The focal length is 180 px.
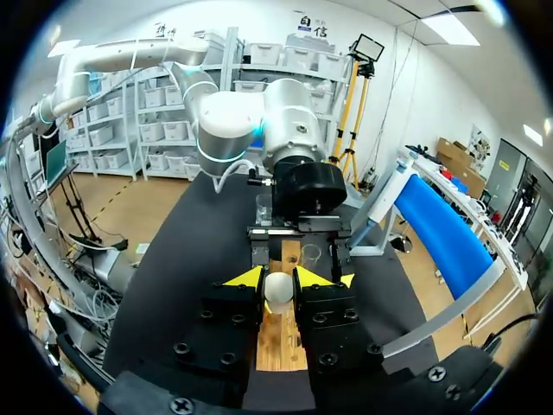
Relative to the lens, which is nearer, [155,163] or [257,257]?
[257,257]

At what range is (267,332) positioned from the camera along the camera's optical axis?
252 millimetres

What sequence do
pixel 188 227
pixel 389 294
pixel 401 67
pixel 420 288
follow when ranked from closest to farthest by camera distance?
pixel 389 294, pixel 188 227, pixel 420 288, pixel 401 67

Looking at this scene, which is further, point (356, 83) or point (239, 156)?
point (356, 83)

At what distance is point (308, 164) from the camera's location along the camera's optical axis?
17.2cm

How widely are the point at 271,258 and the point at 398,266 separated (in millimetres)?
359

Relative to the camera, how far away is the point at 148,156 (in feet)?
6.109

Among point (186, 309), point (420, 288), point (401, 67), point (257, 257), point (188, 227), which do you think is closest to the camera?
point (257, 257)

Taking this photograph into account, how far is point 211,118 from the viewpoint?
9.35 inches

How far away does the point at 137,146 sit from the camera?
1.887m

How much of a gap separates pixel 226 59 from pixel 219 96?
163.0 centimetres

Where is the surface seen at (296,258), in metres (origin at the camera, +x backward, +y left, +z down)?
(-0.322, -0.030, 0.102)

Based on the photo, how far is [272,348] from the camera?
0.750ft

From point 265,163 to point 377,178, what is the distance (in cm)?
279.8

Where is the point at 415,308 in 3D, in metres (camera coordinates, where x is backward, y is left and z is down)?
(-0.298, -0.332, 0.262)

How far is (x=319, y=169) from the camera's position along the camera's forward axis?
0.550 feet

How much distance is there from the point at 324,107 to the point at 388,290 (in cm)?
164.3

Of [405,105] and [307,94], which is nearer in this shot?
[307,94]

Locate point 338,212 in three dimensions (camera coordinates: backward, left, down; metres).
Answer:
(-0.608, -0.200, 0.035)

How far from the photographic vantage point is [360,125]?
2.137m

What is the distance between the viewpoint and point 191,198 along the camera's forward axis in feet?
1.865

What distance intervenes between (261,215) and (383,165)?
265.6cm

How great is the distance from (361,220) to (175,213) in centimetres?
51.2
